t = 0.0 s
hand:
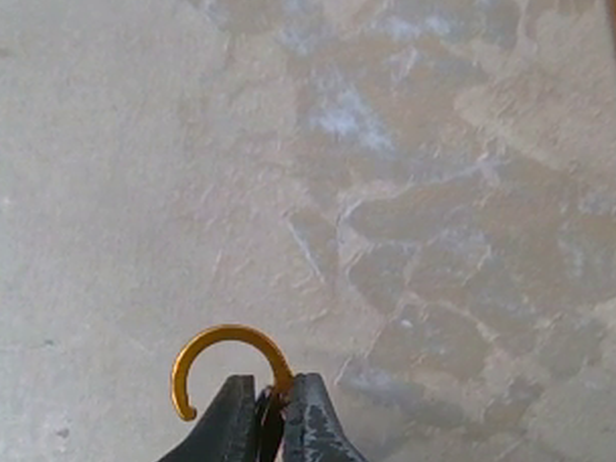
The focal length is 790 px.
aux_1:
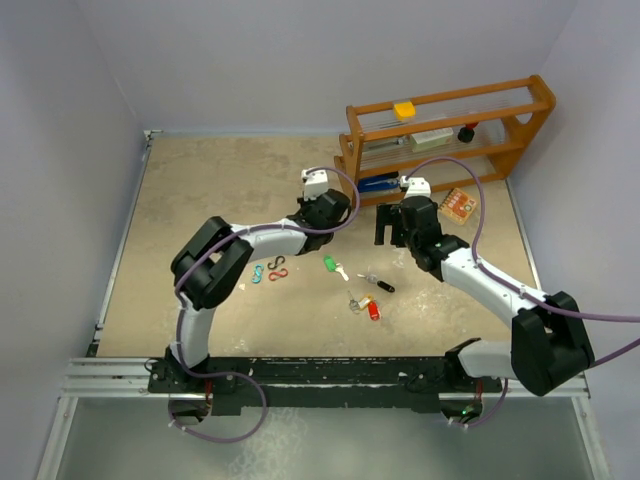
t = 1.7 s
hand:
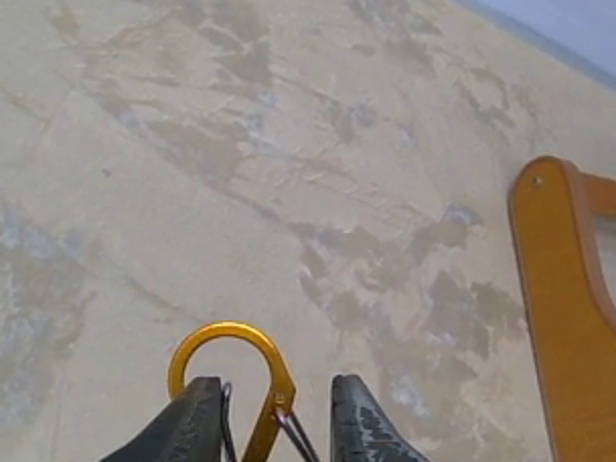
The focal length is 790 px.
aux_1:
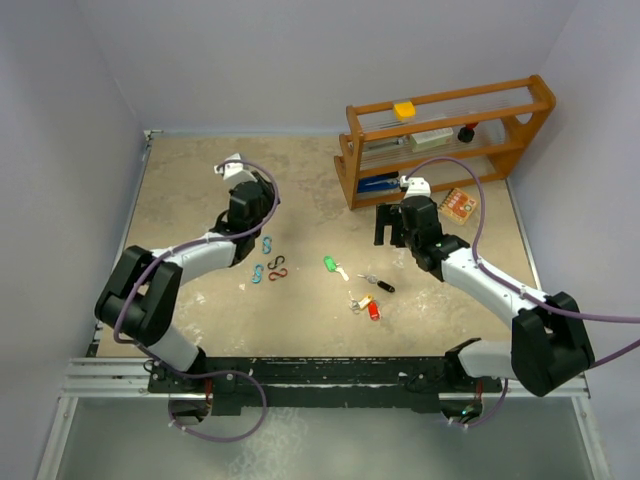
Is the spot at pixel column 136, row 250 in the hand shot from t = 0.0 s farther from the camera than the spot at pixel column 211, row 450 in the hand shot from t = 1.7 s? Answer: Yes
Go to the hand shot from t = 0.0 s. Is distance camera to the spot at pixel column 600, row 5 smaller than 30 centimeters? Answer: Yes
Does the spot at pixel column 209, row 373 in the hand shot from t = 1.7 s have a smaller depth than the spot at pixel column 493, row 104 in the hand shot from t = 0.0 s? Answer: No
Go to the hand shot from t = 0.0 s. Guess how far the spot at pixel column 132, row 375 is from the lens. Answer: 19.5 centimeters
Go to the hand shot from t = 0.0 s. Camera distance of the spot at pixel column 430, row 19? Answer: 22.4 centimeters
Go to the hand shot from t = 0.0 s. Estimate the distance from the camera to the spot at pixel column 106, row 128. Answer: 21.2 centimeters
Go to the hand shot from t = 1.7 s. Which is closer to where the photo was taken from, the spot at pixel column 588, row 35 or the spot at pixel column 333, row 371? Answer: The spot at pixel column 333, row 371
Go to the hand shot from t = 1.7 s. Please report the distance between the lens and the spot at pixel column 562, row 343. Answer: 36.2 centimeters
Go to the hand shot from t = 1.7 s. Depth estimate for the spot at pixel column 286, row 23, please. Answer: 38.3 centimeters
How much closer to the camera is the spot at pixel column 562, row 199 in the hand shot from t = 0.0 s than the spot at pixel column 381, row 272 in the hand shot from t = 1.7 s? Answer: 13.9 centimeters
